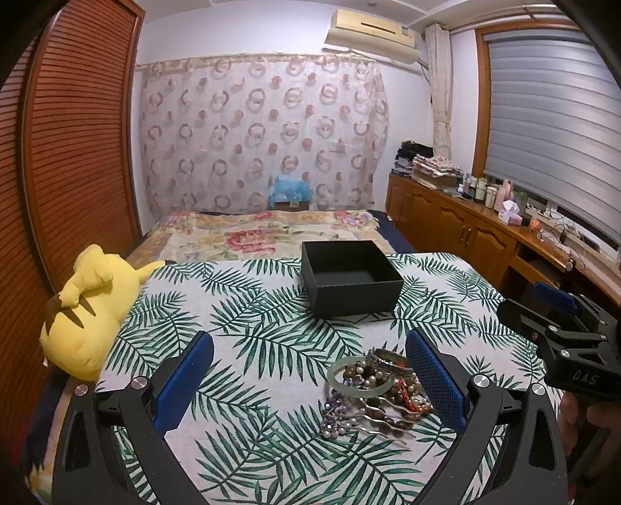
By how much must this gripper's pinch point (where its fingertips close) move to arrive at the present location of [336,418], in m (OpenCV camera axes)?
(0.025, 0.110, 0.060)

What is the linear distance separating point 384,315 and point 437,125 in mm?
2184

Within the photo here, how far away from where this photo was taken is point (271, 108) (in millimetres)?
1733

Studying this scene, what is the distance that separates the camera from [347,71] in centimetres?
162.8

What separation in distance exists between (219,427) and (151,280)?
0.303 metres

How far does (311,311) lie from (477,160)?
2015 millimetres

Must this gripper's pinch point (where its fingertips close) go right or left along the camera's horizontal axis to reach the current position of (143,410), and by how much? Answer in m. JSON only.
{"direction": "left", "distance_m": 0.050}

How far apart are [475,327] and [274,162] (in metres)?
2.047

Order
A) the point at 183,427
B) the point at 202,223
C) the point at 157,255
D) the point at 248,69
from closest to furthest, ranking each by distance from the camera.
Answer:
the point at 183,427 → the point at 157,255 → the point at 202,223 → the point at 248,69

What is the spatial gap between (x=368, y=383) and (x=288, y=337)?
0.119m

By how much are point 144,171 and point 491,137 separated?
3073 millimetres

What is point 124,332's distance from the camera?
257 mm

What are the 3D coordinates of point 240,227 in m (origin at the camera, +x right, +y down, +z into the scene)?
(-0.401, -0.214, 1.328)

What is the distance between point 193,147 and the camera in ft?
5.726

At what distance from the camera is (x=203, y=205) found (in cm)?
202.4

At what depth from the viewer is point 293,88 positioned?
1668 mm

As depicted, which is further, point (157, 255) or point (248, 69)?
point (248, 69)

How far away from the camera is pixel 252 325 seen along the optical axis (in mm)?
307

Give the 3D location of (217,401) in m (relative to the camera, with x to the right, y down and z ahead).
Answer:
(-0.097, 0.142, 0.206)

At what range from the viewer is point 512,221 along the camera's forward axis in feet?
3.337

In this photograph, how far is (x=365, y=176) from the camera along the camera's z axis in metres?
2.148

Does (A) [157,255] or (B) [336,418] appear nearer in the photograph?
(B) [336,418]

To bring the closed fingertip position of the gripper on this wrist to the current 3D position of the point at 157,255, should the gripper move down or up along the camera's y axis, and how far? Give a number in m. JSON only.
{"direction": "up", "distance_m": 0.075}

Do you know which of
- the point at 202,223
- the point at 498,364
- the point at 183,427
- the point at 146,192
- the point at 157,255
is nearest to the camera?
the point at 183,427

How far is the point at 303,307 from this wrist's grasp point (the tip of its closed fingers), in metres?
0.218

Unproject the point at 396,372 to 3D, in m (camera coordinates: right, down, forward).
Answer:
(0.086, 0.107, 0.210)

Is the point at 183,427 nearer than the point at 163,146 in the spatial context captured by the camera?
Yes
